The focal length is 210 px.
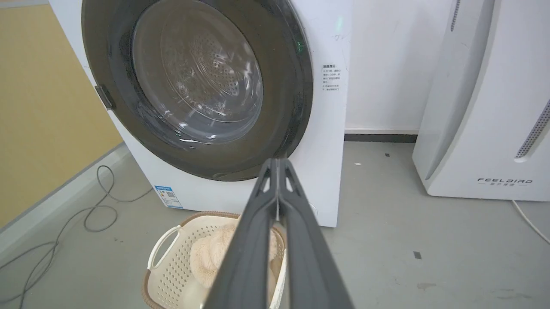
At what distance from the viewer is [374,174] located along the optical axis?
828 millimetres

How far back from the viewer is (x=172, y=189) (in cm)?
69.6

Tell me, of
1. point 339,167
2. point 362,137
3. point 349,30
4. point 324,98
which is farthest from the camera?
point 362,137

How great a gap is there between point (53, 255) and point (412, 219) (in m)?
1.217

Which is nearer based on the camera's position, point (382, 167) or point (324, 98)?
point (324, 98)

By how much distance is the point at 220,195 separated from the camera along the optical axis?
2.150 feet

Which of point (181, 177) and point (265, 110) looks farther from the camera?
point (181, 177)

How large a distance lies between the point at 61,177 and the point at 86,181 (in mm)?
118

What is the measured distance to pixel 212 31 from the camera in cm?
41.3

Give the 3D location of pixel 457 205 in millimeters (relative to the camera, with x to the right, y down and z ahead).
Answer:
(585, 173, 656)

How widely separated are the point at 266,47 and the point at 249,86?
0.126m

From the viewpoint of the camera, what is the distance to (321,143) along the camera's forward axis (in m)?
0.463

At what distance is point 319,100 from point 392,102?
2.019ft

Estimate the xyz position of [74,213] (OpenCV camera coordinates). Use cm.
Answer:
(-84.6, 26.5, 86.3)

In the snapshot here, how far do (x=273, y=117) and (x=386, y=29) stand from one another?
61.3 centimetres

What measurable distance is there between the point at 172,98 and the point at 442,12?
0.872 metres

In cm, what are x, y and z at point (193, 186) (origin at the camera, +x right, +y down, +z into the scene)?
(-25.4, 11.1, 66.3)

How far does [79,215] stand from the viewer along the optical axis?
0.850 m

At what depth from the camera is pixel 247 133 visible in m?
0.479

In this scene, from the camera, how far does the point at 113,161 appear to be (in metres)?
1.143

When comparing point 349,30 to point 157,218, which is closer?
point 349,30

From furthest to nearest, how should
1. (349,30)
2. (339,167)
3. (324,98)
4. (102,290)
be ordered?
1. (102,290)
2. (339,167)
3. (324,98)
4. (349,30)

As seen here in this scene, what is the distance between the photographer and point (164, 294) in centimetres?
47.2
